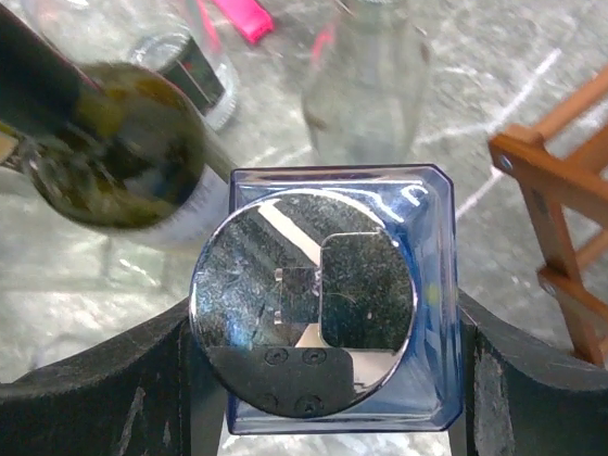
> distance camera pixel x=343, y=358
3.7in
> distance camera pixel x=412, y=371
4.2in
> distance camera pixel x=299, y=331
3.8in
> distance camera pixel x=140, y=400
3.3in
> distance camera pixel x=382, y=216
4.5in
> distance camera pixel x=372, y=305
3.7in
